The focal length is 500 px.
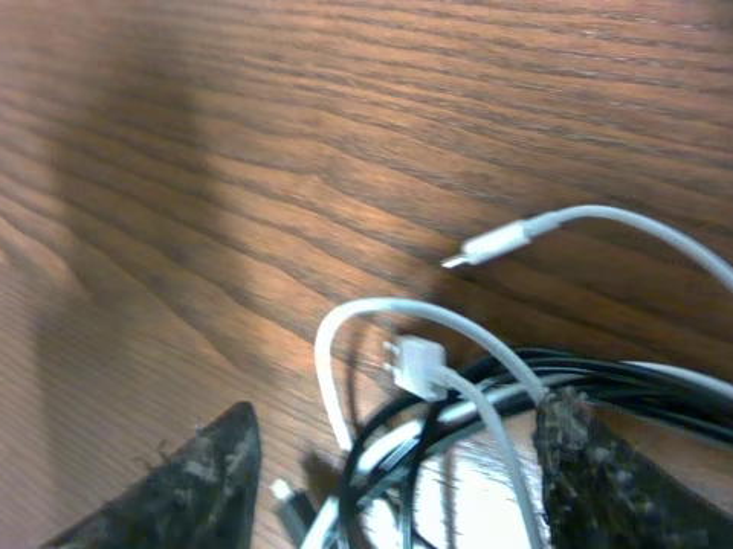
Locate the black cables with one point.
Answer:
[666,400]

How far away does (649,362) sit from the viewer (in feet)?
0.388

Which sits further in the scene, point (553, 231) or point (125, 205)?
point (125, 205)

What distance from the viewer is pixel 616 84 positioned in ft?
0.420

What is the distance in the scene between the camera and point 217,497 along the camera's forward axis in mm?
71

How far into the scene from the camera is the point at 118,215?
0.205m

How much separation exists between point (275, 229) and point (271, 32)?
0.241 ft

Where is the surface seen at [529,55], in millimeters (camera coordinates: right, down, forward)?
(47, -63, 139)

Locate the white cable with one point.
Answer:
(680, 243)

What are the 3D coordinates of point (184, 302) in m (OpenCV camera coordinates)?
(-0.067, 0.010, 0.185)

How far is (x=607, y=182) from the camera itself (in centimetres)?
12.7

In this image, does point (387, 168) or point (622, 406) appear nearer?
point (622, 406)

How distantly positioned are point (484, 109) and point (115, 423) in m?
0.176

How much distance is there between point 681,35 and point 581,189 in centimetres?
4.6

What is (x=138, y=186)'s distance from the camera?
0.202m

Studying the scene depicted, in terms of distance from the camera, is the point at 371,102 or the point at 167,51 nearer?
the point at 371,102

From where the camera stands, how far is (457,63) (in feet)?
0.485

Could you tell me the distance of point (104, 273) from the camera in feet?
0.672

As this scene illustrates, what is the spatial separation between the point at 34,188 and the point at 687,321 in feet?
0.857
